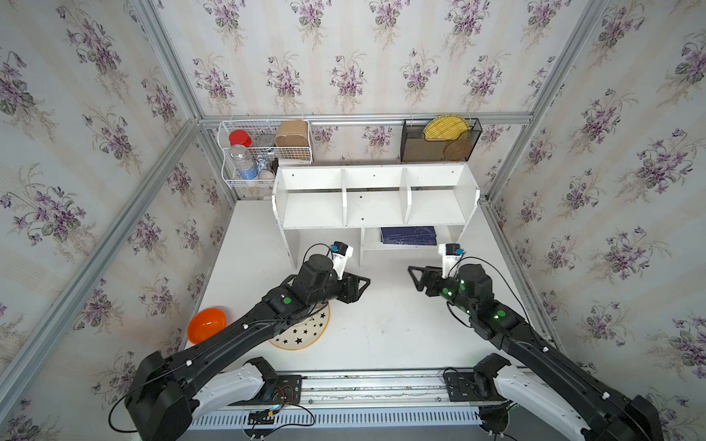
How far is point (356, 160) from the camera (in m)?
1.139
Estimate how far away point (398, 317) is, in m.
0.883
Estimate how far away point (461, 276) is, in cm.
59.9
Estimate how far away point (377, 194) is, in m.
0.899
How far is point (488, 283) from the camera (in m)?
0.574
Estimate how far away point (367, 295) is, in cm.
92.4
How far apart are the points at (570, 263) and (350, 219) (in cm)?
72.4
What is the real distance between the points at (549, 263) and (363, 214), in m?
0.684
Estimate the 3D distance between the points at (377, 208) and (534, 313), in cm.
64.6
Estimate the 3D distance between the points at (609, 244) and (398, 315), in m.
0.634
